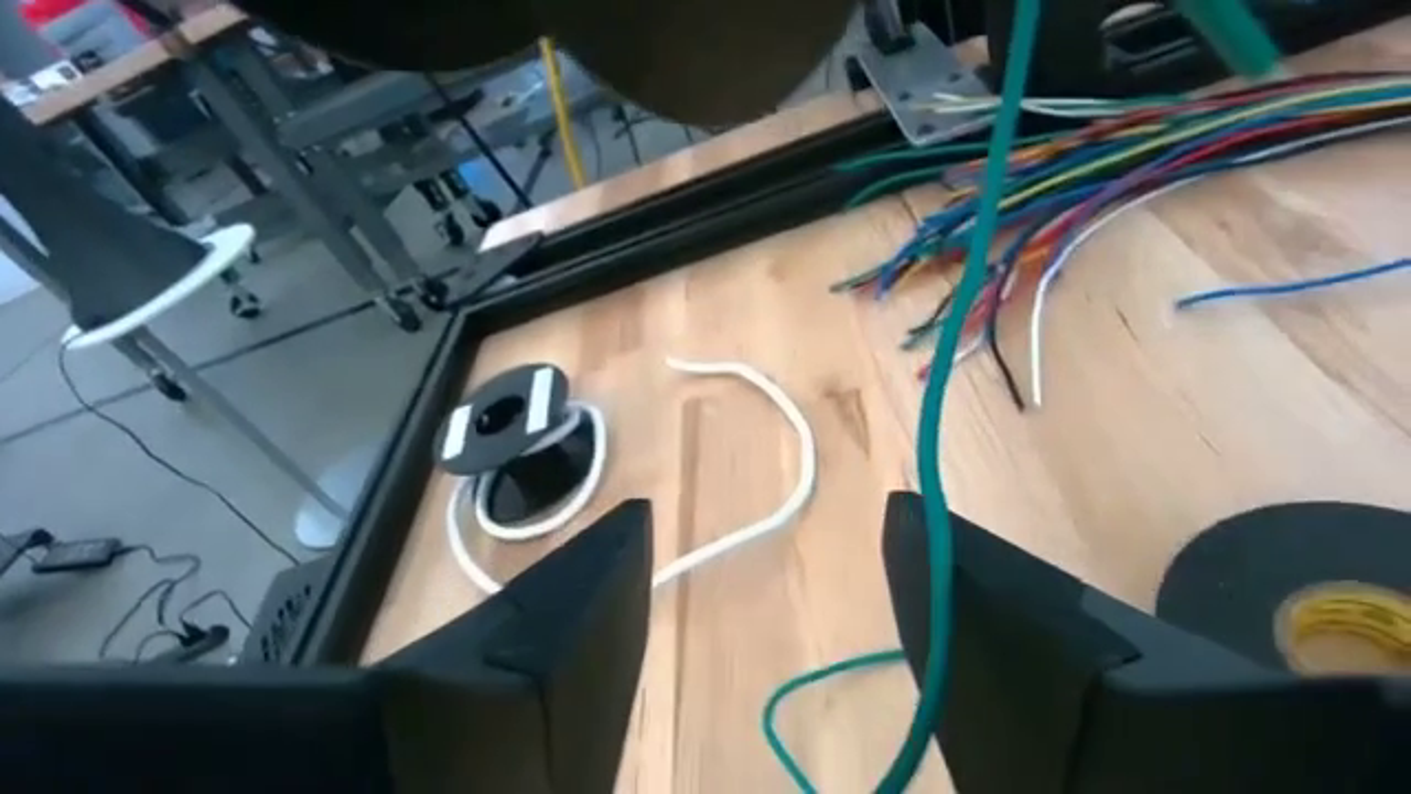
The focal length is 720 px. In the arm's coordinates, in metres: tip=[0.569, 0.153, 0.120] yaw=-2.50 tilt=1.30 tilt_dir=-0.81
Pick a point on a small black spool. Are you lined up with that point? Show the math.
Small black spool: pixel (501, 422)
Where the gripper would land if it went straight down: below the image
Gap right in the image ≈ -0.146 m
Gap up in the image ≈ 0.182 m
Image right, in the arm's axes = (cos(yaw), sin(yaw)) = (cos(-2.50), sin(-2.50)) = (-0.801, -0.598)
Image up, in the arm's axes = (-sin(yaw), cos(yaw)) = (0.598, -0.801)
Move = gap right × image right + gap up × image up = -0.146 × (-0.801, -0.598) + 0.182 × (0.598, -0.801) = (0.226, -0.058) m
Goal = tip + move = (0.569, 0.153) + (0.226, -0.058) = (0.795, 0.095) m
Length of the move = √(0.226² + (-0.058)²) = 0.233 m
Lined up (within 0.02 m)? 0.233 ≥ 0.02, so no
